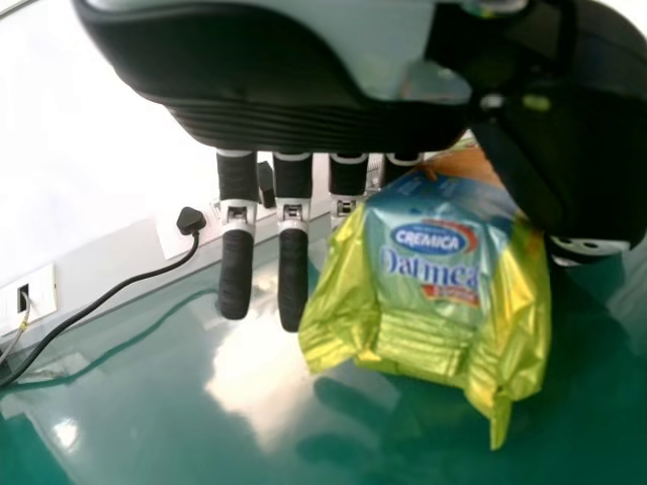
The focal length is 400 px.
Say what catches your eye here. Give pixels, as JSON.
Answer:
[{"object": "packet", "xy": [430, 293]}]

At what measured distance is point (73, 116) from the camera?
496 mm
